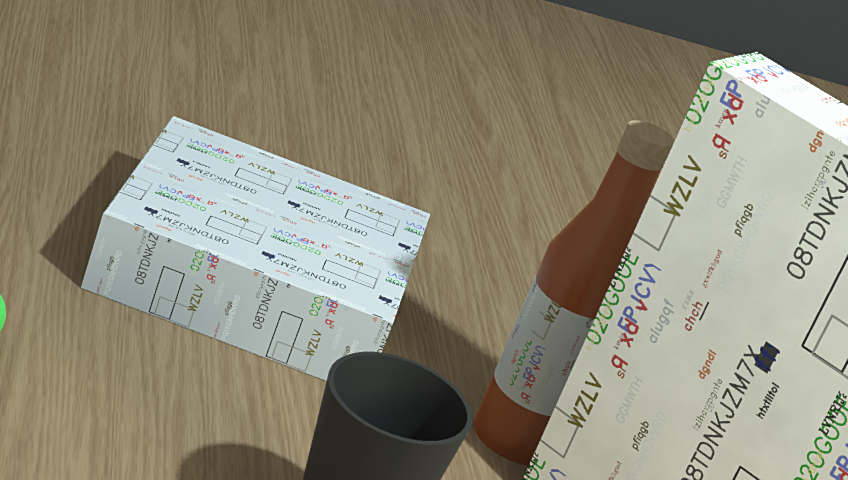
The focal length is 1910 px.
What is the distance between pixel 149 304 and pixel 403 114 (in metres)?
0.46

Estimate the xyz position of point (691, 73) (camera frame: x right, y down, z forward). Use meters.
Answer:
(0.275, -0.171, 1.960)

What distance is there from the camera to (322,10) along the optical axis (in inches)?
69.63

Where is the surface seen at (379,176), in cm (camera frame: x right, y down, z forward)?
(-3.5, -5.0, 150.8)

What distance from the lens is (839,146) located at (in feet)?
3.32

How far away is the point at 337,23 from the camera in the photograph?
1.75 metres

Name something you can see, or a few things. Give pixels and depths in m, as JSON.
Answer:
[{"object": "box", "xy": [255, 250], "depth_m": 1.218}]

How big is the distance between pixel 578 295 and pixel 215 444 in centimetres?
23.6

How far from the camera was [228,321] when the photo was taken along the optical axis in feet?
3.99

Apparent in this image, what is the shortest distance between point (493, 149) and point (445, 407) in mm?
607

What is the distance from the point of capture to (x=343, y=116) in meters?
1.58

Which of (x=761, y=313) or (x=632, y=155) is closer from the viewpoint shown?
(x=761, y=313)

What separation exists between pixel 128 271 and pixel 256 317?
0.09 meters

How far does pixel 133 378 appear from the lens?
115.5cm

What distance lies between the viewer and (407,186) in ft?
4.95

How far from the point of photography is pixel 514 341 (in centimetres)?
120.0

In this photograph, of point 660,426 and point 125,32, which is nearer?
point 660,426

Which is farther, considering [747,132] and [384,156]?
[384,156]
